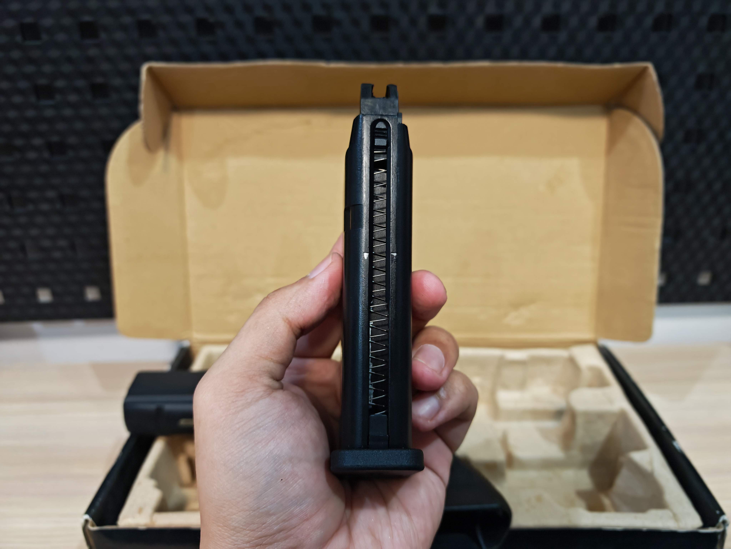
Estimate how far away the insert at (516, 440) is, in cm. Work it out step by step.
Endpoints: (116, 524), (704, 524)
Real span ≈ 37.1 cm
Apparent span = 704 - 116 = 588 px
Focal length ≈ 510 px
Depth = focal length · real span / apparent span = 510 · 37.1 / 588 = 32.2 cm
